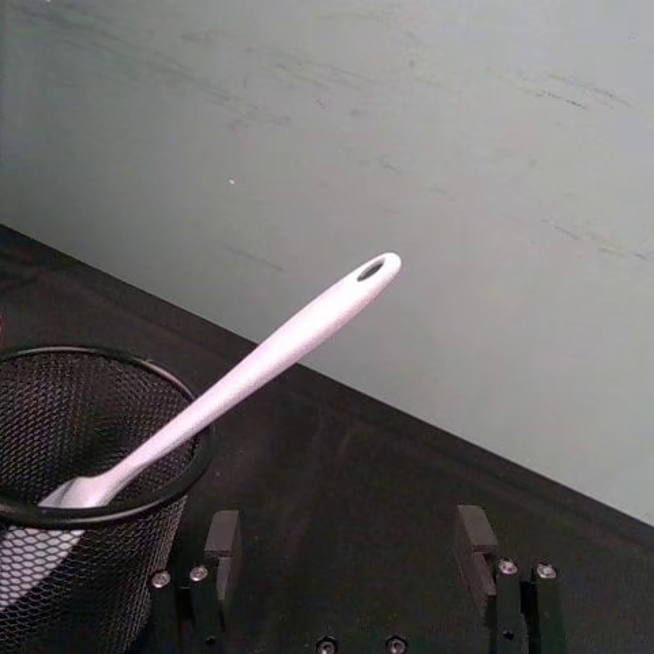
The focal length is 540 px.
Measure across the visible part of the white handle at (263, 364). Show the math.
True span: about 13.2 cm
Edge pixels: (115, 483), (398, 257)
Span in pixels = sqrt((398 - 115)^2 + (483 - 257)^2) = 362 px
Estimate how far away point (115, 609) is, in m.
0.18
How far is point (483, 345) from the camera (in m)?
0.71
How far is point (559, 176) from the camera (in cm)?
61.0
